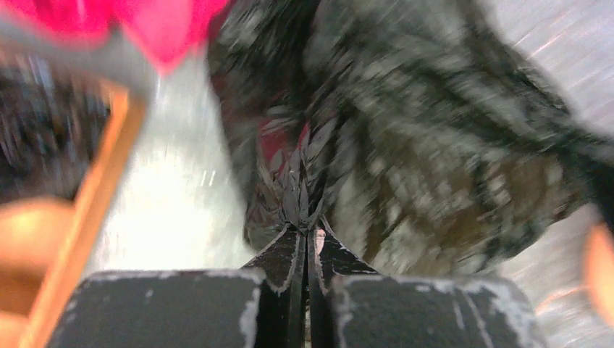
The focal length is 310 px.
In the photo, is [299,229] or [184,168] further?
[184,168]

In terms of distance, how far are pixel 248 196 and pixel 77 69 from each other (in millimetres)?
173

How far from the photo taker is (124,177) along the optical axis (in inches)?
10.54

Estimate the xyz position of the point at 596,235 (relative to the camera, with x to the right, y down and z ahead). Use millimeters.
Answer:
(369, 79, 402)

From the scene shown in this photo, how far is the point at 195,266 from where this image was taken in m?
0.29

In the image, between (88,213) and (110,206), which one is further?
(110,206)

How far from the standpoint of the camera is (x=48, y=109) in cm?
20.2

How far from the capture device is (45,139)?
20.3cm

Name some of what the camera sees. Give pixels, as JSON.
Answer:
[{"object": "film", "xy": [405, 145]}]

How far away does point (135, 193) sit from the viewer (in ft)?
0.89

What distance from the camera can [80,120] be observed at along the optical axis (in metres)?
0.20

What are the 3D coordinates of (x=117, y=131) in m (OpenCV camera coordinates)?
(-0.140, -0.031, 0.224)

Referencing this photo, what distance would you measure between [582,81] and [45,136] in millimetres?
549

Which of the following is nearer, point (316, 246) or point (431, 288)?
point (431, 288)

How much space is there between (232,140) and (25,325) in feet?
0.69

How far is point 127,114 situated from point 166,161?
5.8 centimetres

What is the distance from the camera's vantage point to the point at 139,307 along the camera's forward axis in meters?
0.03

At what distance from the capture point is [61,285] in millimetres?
231
